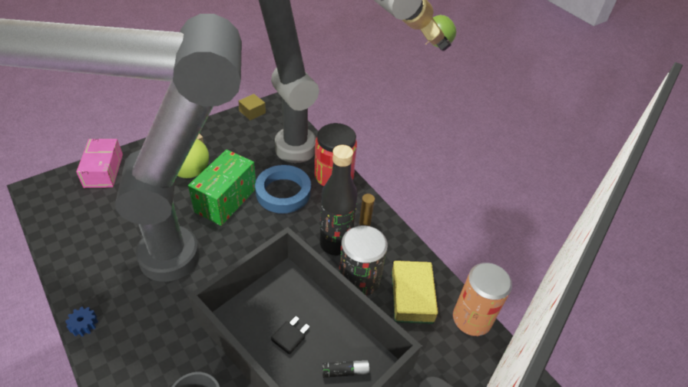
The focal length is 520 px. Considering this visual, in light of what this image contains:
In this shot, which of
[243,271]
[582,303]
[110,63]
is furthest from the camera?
[582,303]

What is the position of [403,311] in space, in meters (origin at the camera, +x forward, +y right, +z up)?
(0.847, 0.097, -0.191)

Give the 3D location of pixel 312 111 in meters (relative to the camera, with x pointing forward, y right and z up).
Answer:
(2.413, -0.147, 0.378)

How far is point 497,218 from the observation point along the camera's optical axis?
2.036m

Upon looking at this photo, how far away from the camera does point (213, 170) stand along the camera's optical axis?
979 mm

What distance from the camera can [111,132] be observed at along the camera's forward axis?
223.6cm

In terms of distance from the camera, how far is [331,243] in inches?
36.68

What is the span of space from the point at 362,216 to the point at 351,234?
0.136m

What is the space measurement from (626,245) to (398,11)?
1.532 metres

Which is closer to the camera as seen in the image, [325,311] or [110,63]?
[110,63]

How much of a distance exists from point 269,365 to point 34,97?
2.138 m

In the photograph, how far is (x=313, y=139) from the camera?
1.116 m

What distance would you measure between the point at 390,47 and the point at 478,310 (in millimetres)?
2243

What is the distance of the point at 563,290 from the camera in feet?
1.124

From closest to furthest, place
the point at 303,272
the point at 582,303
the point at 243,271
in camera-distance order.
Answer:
the point at 243,271 → the point at 303,272 → the point at 582,303

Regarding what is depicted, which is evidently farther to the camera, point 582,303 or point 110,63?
point 582,303

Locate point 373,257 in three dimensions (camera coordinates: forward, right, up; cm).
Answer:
(82.4, 4.7, -10.1)

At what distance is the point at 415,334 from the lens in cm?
85.9

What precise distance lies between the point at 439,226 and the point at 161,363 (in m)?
1.359

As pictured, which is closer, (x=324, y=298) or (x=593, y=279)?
(x=324, y=298)

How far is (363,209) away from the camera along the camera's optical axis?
38.18 inches

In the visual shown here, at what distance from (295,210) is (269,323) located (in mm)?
248

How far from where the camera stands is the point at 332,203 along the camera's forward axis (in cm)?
85.6
